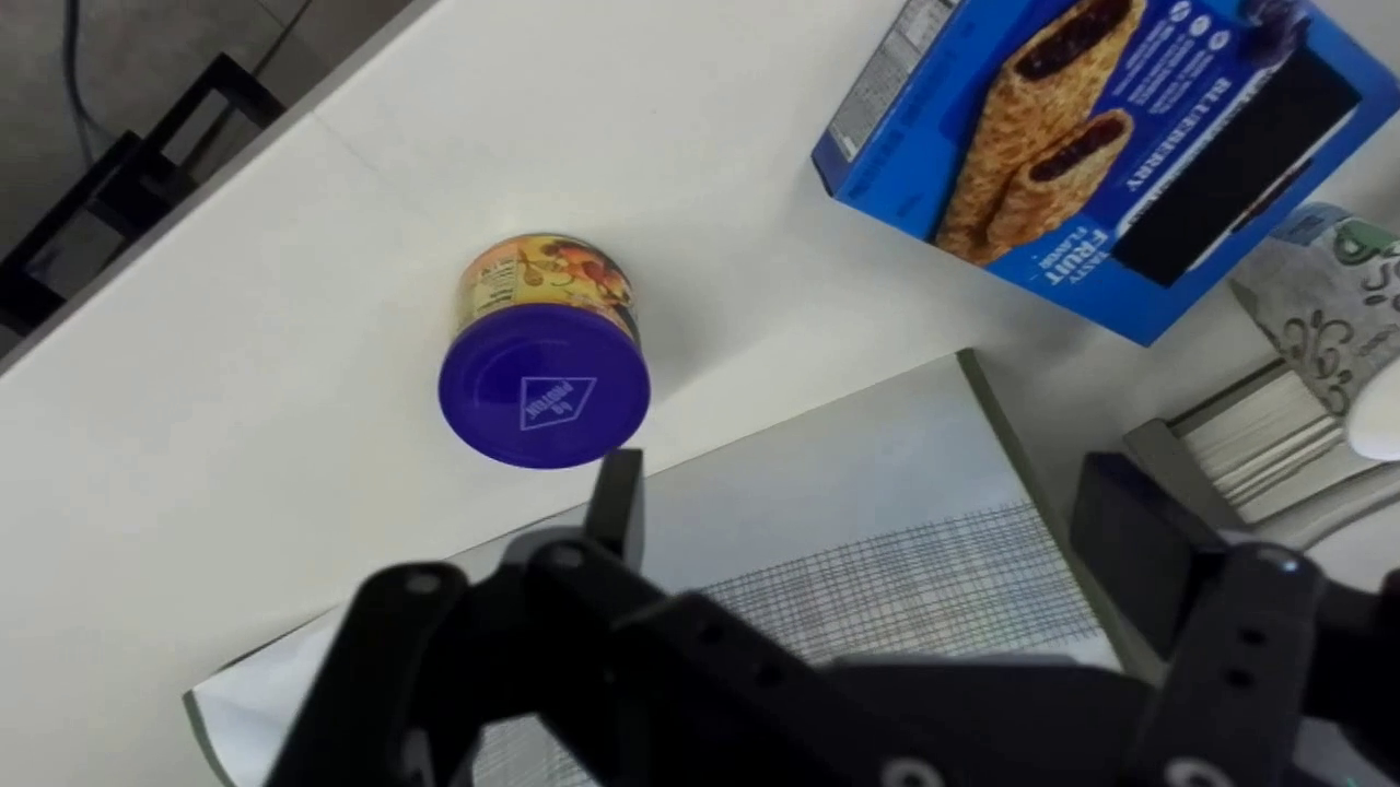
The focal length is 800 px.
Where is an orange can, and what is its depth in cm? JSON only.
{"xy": [546, 328], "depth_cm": 31.7}
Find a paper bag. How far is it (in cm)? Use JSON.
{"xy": [831, 491], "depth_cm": 40.1}
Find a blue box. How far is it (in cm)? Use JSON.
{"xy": [1094, 163], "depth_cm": 31.5}
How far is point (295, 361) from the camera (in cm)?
38.4
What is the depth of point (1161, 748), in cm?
7.2
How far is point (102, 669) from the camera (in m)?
0.525
